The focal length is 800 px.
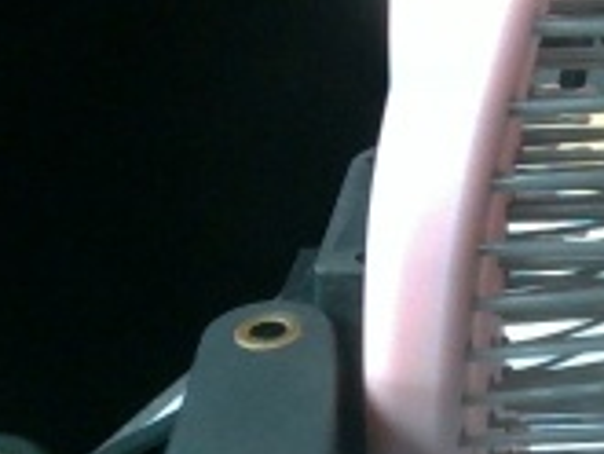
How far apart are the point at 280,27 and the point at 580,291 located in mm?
1196

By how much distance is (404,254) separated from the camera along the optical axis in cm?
6.8

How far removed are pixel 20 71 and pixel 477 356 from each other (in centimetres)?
109.5

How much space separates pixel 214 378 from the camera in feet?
0.230

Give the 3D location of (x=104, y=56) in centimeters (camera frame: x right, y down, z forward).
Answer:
(-25.8, -23.1, 112.1)

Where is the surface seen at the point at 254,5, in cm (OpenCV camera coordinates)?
(-6.6, -32.9, 119.3)

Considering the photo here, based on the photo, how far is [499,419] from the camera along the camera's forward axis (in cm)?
7.8

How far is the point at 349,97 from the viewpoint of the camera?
132.1 centimetres

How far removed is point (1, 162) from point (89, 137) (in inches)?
4.37

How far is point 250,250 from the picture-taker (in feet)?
4.332

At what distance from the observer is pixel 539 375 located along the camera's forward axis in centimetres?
7.6

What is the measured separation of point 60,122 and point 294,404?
1.114 m

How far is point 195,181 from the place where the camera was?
1.238 metres

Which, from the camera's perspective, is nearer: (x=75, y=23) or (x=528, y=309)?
(x=528, y=309)

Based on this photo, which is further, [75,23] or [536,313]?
[75,23]

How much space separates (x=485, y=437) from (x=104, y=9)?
1105 millimetres

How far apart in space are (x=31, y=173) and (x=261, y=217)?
0.347 metres

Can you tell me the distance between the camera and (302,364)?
71mm

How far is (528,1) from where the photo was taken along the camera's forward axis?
6.1 centimetres

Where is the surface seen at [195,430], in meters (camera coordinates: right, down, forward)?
(-0.008, 0.015, 0.064)
